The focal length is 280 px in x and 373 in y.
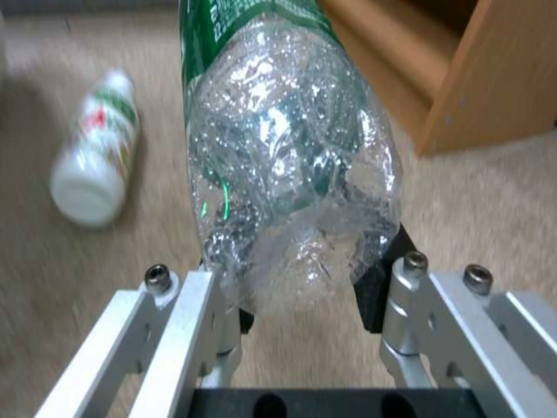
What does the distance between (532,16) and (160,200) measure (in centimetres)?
40.7

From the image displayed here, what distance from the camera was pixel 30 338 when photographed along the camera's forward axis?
0.600ft

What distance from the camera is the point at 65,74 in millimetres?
352

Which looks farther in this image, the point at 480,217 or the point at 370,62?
the point at 370,62

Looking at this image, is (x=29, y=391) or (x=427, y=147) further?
(x=427, y=147)

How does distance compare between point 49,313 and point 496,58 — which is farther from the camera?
point 496,58

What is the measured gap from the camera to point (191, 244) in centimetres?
24.5

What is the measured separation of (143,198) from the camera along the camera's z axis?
0.859ft

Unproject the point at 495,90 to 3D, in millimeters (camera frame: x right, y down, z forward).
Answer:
(268, -110, 339)

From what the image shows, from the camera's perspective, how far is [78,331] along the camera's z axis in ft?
0.623

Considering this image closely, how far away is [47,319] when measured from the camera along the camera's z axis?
191 mm

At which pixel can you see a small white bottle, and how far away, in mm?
(96, 157), 220 mm

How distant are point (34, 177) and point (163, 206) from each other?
0.119 m

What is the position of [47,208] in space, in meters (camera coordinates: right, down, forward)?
(-0.197, -0.001, 0.240)

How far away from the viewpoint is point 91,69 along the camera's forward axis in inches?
14.36

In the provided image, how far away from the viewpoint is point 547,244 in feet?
1.047

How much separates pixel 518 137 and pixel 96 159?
567mm

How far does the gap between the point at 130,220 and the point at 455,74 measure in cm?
34.9
